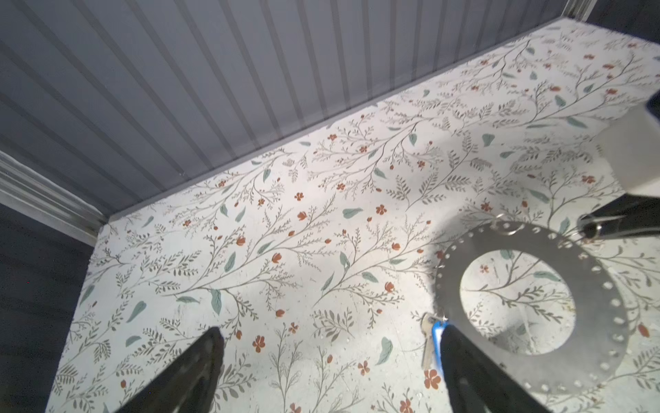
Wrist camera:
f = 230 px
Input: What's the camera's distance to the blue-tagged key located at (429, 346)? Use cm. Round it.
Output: 25 cm
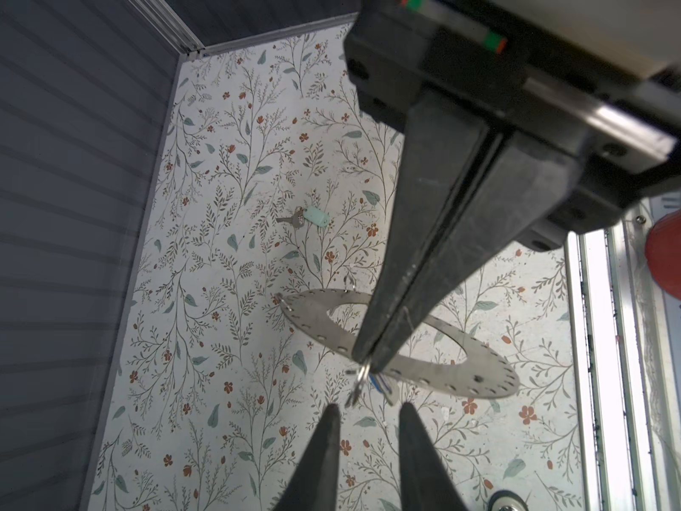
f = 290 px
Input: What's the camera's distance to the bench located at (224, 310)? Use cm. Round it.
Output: 49 cm
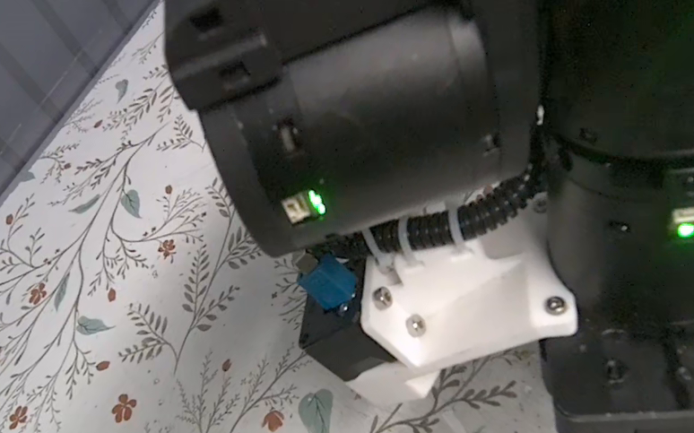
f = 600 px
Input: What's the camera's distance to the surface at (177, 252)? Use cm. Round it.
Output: 40 cm
